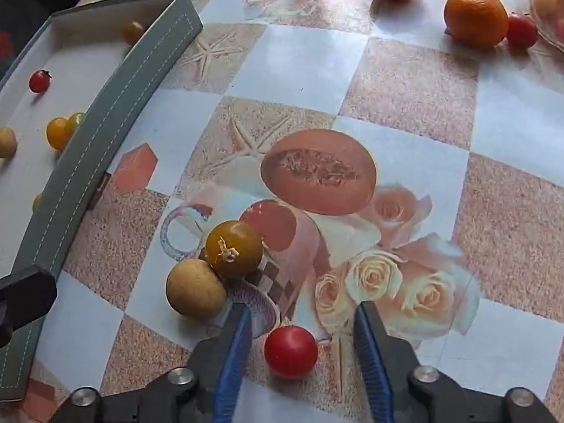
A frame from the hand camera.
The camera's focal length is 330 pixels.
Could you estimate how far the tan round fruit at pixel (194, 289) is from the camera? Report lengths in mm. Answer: about 124 mm
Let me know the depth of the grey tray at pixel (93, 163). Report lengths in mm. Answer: about 162 mm
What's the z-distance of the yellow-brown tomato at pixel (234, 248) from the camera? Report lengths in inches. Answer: about 5.0 in
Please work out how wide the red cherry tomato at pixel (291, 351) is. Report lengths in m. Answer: about 0.020 m
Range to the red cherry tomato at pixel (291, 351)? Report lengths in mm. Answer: about 113 mm
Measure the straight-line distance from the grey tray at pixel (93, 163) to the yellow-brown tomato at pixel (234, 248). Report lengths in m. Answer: about 0.110 m
